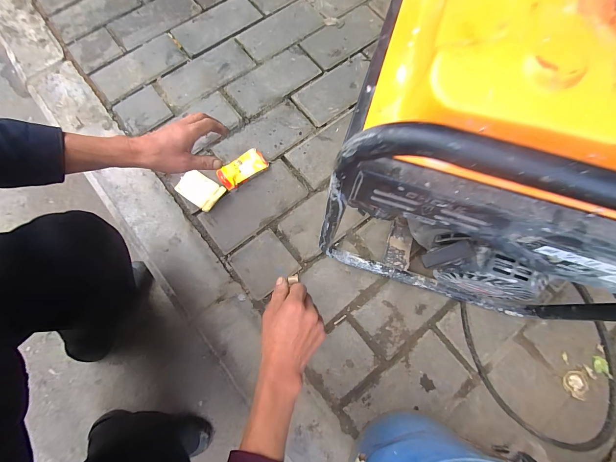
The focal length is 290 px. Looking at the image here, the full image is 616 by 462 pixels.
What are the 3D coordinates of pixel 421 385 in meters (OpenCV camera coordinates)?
(0.223, 0.304, 0.562)

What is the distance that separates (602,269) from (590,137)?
0.523 feet

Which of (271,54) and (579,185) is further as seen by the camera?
(271,54)

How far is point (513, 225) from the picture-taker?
26.2 centimetres

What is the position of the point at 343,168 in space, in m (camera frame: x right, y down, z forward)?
(0.030, -0.053, 0.240)

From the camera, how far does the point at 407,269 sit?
23.55 inches

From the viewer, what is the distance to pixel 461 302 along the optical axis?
0.60 metres

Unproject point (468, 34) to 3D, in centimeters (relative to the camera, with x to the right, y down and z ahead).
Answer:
(13.4, -16.3, 23.7)

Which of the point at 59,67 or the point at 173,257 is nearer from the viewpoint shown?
the point at 173,257

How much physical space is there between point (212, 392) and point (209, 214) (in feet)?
1.48

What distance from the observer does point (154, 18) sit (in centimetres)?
85.1

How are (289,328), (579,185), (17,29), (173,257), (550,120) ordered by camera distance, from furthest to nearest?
(17,29) → (173,257) → (289,328) → (550,120) → (579,185)

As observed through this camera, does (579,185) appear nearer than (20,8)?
Yes

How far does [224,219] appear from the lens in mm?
663

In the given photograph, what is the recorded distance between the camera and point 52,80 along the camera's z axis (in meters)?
0.80

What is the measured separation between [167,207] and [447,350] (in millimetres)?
687

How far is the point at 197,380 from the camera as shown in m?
0.74

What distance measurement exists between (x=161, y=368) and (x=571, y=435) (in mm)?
907

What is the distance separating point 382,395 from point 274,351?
1.020 ft

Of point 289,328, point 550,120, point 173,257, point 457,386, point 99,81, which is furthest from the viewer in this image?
point 99,81

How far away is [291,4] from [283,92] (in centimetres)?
33.7

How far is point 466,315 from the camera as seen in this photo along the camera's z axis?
1.945 ft

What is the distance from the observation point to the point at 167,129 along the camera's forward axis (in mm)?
462
